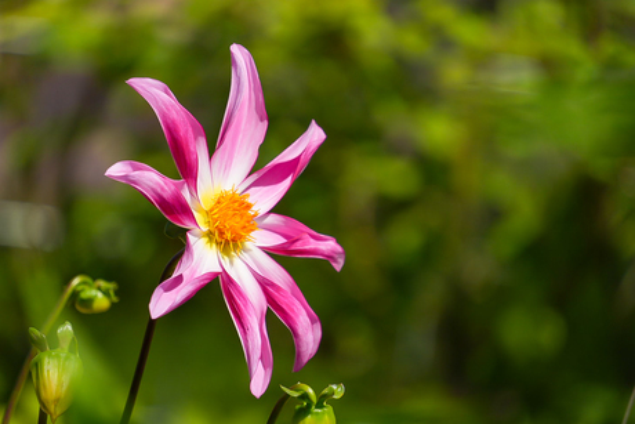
Input: I'd like the distance from the camera to the flower disc florets. Give it in cm.
Output: 25.1 cm, roughly.
Input: Could you tell me the width of the flower disc florets? Give it in cm.
Output: Something like 1.9 cm.
Input: The length of the pink and white petal at (x=240, y=123) is what? Give it in cm.
Output: It's about 3.8 cm long.
